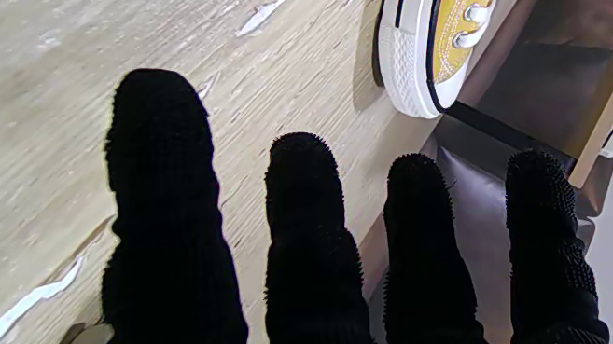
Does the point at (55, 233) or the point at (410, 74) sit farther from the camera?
The point at (410, 74).
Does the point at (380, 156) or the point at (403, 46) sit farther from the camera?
The point at (380, 156).
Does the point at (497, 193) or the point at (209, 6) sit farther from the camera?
The point at (497, 193).
